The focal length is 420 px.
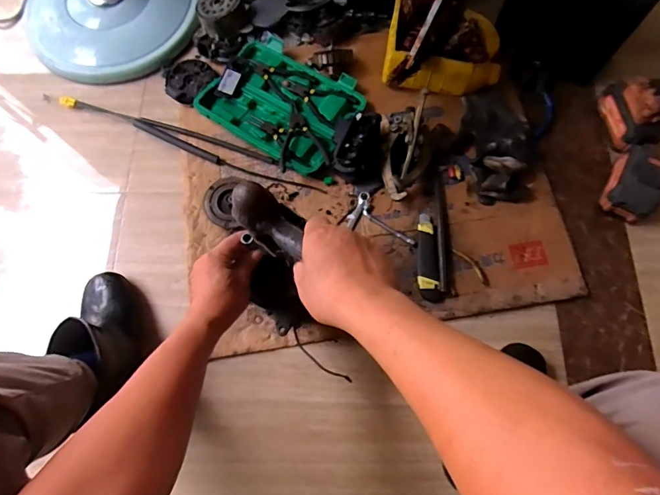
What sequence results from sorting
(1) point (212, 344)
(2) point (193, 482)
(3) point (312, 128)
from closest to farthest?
1. (1) point (212, 344)
2. (2) point (193, 482)
3. (3) point (312, 128)

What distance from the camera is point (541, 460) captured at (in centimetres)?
20.2

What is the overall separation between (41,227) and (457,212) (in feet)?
3.03

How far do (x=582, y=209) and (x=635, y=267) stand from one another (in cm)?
13.5

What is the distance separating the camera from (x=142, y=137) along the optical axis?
885mm

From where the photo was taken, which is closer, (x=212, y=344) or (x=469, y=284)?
(x=212, y=344)

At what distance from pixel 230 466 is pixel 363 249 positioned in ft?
1.66

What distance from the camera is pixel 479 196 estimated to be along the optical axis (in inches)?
31.47

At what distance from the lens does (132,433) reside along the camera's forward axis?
1.147 ft

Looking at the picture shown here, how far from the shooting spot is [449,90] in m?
0.83

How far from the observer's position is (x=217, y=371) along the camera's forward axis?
70.4 centimetres

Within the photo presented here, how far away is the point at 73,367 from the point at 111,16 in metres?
0.86

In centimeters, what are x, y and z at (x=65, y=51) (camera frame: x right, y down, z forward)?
(-61.5, -45.6, 97.5)

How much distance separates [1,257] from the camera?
2.827 feet

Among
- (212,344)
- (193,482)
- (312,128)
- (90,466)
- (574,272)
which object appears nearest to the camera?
(90,466)

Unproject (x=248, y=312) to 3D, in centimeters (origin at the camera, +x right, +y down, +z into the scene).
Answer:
(-14.5, 11.6, 74.7)

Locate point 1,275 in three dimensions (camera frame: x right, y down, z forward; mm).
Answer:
(-673, 58, 861)

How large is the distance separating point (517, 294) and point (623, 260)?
0.22 meters

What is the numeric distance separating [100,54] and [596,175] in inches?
44.42

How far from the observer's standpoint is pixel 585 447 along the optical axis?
0.650 feet

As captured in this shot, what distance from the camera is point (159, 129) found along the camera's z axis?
2.904 ft

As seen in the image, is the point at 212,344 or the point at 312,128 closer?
the point at 212,344

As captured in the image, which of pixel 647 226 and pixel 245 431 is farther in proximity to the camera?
pixel 647 226
